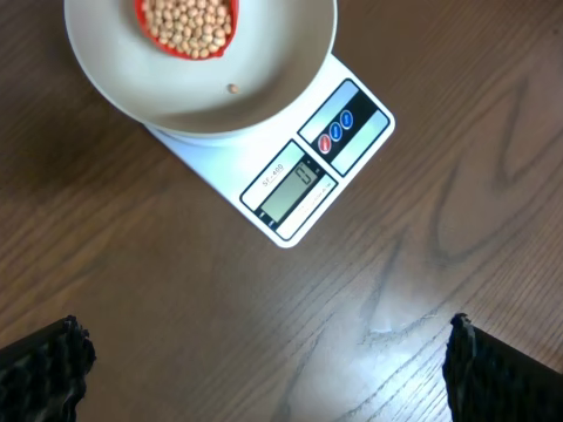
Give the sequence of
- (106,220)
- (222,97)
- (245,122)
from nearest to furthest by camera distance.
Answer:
(245,122) → (222,97) → (106,220)

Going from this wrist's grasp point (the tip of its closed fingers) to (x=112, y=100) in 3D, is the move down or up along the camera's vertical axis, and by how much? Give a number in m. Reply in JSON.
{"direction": "up", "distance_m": 0.099}

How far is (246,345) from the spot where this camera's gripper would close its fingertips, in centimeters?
24.1

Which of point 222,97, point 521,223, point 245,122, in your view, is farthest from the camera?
point 521,223

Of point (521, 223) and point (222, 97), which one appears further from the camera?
point (521, 223)

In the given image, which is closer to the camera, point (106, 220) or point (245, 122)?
point (245, 122)

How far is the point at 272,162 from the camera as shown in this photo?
314 millimetres

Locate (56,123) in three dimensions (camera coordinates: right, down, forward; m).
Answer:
(-0.191, -0.074, 0.316)

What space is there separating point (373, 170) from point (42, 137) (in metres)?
0.29

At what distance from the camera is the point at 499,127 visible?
0.36m

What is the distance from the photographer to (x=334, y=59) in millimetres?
326

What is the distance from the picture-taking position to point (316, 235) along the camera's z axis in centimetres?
33.5

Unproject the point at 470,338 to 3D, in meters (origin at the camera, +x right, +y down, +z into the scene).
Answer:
(0.045, 0.030, 0.090)

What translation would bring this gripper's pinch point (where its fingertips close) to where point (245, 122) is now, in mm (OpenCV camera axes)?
(-22, -96, 174)

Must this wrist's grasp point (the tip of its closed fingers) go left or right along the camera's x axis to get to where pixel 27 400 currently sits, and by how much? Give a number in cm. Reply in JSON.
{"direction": "left", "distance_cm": 4.8}

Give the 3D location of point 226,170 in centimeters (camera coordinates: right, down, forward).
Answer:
(-4.4, -3.3, 30.8)

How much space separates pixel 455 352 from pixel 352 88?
0.27 m

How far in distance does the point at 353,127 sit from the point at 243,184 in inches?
4.22

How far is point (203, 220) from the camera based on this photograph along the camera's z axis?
0.32 metres

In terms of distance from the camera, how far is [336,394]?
327mm

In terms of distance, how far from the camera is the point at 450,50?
362 millimetres

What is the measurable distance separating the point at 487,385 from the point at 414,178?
0.28 m

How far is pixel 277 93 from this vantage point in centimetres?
28.6

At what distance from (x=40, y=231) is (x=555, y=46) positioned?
1.654ft

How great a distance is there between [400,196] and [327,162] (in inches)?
3.02

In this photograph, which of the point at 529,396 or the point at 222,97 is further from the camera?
the point at 222,97

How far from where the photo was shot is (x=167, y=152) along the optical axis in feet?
1.07
